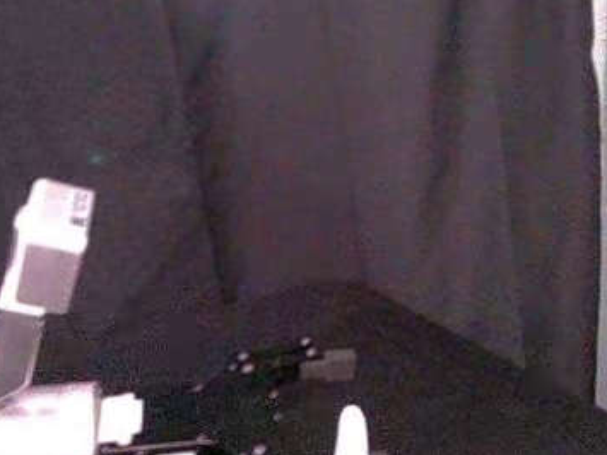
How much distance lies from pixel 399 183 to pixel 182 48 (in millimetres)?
317

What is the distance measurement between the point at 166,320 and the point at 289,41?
366 mm

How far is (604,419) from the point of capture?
523 mm

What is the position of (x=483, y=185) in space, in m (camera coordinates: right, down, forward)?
(0.233, -0.054, 0.877)

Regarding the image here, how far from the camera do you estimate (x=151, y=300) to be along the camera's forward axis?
819mm

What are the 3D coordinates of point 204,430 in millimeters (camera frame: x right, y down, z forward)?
(-54, 110, 361)

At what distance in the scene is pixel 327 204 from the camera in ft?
2.842

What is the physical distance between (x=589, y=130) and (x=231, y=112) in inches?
16.92

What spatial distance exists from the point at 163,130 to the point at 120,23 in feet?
0.399

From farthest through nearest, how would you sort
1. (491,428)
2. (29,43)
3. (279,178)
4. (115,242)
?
1. (279,178)
2. (115,242)
3. (29,43)
4. (491,428)

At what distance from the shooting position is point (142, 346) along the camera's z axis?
0.773m

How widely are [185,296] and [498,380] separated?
15.85 inches

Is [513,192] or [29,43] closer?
[29,43]

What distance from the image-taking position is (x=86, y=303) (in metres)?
0.787

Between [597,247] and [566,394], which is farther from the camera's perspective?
[597,247]

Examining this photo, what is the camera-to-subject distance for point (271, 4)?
76.8 centimetres

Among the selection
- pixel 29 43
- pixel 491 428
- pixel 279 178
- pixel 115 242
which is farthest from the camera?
pixel 279 178

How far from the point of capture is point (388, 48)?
817 millimetres

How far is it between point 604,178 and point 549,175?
0.256ft

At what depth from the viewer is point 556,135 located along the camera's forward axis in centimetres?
83.0

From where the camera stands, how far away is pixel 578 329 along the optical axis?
882 millimetres

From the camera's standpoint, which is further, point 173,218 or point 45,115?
point 173,218

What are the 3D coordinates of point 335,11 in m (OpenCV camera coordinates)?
(0.038, -0.250, 0.791)
